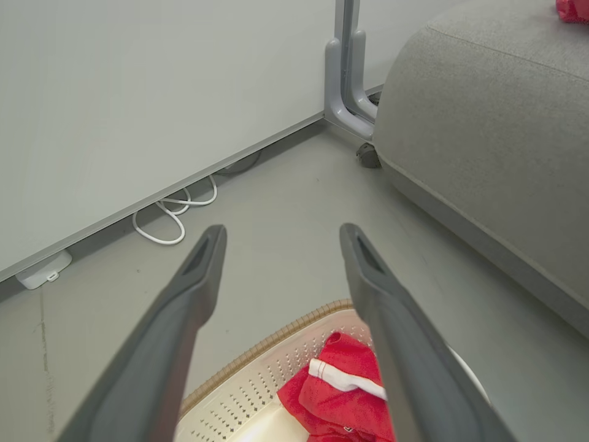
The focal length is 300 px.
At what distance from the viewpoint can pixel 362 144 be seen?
0.793m

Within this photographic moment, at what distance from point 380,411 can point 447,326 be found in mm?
214

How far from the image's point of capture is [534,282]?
1.379ft

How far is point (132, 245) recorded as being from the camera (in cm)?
62.7

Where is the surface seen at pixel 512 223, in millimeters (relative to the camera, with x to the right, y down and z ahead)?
(291, 3, 396)

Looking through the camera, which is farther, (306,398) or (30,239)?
(30,239)

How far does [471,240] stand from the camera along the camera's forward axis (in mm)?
491

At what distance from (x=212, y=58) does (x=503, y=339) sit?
661 millimetres

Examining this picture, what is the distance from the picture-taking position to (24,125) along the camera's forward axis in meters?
0.407

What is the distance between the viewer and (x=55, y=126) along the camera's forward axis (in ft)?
1.414

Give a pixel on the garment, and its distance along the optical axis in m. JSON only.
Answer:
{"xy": [342, 397], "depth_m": 0.342}

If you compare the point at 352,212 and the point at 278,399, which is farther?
the point at 352,212

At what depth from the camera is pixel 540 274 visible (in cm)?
40.0

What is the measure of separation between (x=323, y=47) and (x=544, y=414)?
2.417ft

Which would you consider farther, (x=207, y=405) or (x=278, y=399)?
(x=278, y=399)

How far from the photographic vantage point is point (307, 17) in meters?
0.573

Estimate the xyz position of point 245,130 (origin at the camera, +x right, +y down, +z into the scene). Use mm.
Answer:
(-106, -198, 650)

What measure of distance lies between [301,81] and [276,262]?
0.405 meters
